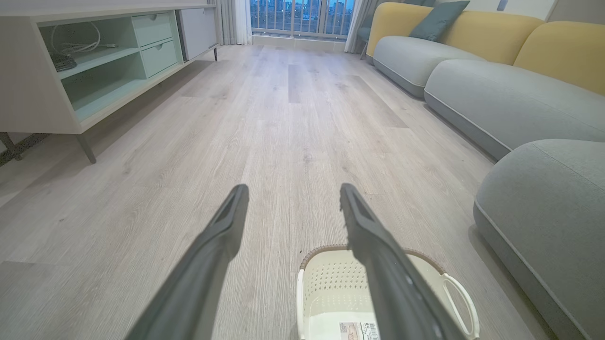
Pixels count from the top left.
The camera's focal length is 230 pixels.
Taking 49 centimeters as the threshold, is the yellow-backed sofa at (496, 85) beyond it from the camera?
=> yes
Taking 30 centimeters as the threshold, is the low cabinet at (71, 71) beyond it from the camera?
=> yes
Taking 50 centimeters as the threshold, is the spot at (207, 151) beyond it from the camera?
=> yes
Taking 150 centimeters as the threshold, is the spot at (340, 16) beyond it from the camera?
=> yes
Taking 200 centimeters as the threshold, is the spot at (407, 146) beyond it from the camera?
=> no
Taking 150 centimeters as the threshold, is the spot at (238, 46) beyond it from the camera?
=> yes
